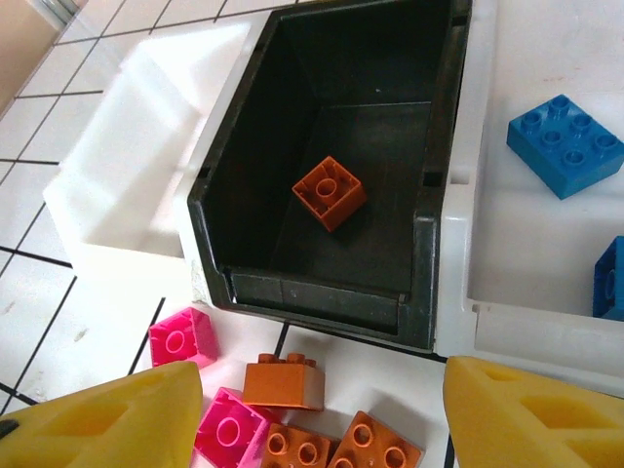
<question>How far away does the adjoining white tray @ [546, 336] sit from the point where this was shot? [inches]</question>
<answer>That's 5.6 in.</answer>
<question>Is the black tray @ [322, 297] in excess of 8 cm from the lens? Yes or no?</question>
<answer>Yes</answer>
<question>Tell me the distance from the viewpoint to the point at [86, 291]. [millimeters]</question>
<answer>Roughly 303 mm from the viewpoint.</answer>
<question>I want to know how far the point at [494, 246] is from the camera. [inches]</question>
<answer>Looks like 8.0 in.</answer>
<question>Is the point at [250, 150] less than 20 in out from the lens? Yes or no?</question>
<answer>Yes</answer>
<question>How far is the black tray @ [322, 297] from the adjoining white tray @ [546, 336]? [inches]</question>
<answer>They're about 3.7 in apart.</answer>
